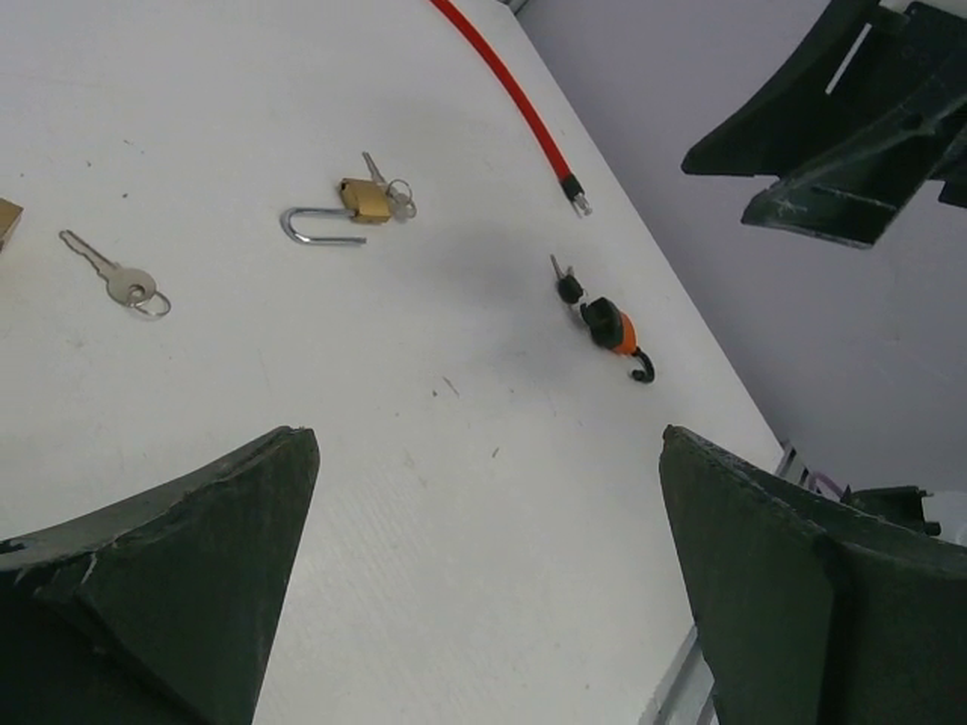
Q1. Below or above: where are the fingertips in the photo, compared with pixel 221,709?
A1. above

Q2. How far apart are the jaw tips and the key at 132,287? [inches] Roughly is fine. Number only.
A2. 8

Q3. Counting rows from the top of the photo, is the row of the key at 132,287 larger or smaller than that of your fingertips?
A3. smaller

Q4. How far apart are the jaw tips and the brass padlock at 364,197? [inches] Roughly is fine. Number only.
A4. 11

